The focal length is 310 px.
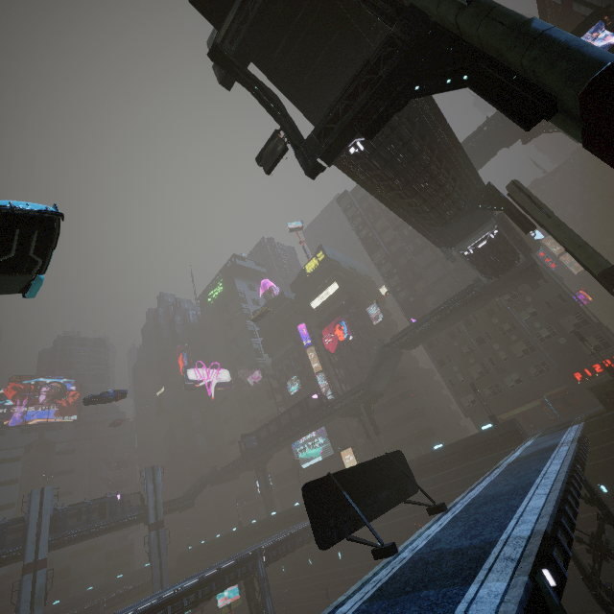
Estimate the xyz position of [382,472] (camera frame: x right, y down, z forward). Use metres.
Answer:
(3.52, 7.74, 14.37)

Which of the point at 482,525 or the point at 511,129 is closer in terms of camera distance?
the point at 482,525

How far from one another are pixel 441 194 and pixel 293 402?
54.3 m

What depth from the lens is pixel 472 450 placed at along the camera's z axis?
110 feet

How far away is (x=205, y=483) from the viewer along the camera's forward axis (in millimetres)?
56438

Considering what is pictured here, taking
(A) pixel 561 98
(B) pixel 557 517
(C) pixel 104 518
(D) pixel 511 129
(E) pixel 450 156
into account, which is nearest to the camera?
(A) pixel 561 98

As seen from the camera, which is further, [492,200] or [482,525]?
[492,200]

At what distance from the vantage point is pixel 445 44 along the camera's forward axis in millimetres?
9039

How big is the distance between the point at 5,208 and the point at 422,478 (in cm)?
4002

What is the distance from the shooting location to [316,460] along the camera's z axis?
187 ft

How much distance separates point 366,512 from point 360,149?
57.3ft

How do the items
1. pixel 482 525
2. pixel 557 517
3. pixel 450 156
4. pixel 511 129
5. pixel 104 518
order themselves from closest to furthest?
pixel 482 525 → pixel 557 517 → pixel 450 156 → pixel 511 129 → pixel 104 518

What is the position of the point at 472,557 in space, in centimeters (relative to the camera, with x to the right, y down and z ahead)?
(390, 591, 723)

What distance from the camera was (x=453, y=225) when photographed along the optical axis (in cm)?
2652

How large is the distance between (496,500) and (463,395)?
33353mm

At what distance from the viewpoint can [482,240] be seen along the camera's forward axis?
95.7 feet

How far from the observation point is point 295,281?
6938 centimetres

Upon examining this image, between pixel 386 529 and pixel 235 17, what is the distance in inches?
1814

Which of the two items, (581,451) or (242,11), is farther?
(581,451)

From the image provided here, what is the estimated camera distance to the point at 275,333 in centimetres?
7100

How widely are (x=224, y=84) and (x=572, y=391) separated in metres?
44.9

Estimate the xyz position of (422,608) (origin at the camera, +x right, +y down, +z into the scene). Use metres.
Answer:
(2.20, 5.74, 5.84)

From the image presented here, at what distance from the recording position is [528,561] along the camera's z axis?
5.93 meters
